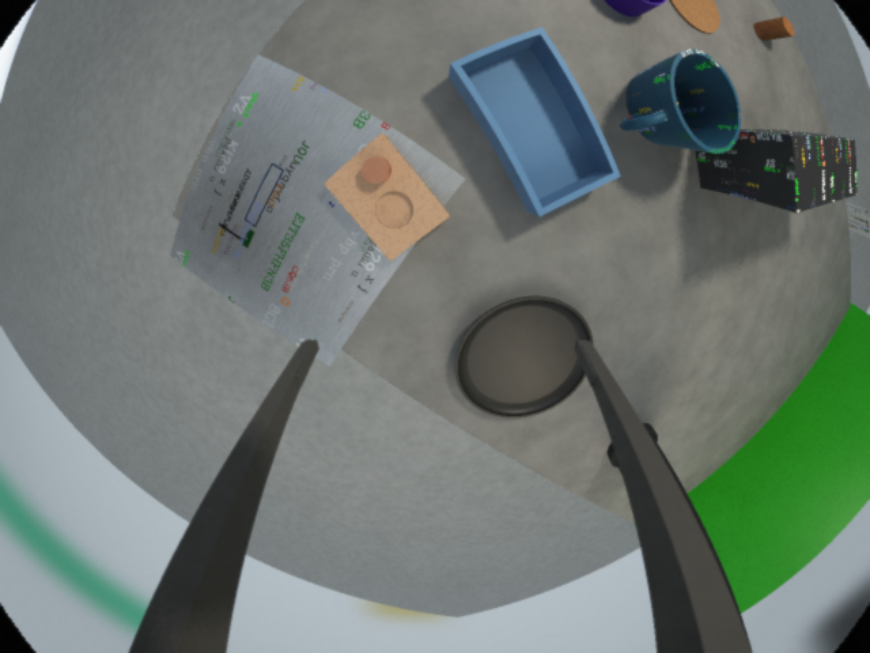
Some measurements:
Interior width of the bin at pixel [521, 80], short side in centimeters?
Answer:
7.6 cm
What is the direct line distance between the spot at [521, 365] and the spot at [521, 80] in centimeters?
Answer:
29.7 cm
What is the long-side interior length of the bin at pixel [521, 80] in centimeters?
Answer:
13.5 cm
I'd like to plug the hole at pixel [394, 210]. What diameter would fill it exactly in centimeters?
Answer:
3.4 cm
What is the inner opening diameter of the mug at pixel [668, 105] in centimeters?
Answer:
8.7 cm
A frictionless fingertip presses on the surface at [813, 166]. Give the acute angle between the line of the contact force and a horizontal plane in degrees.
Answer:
90 degrees
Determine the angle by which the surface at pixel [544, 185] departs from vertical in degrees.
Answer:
89 degrees
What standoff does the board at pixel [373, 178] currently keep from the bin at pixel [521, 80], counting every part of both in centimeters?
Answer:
6.6 cm
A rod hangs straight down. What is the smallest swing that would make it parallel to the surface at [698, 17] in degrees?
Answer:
90 degrees
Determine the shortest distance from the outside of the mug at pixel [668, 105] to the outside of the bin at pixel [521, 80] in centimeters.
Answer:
2.3 cm
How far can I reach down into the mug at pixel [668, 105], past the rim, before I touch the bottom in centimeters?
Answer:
7.9 cm
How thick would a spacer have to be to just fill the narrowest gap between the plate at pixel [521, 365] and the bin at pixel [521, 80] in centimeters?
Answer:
8.2 cm
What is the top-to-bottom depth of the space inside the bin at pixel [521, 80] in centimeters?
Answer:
3.4 cm
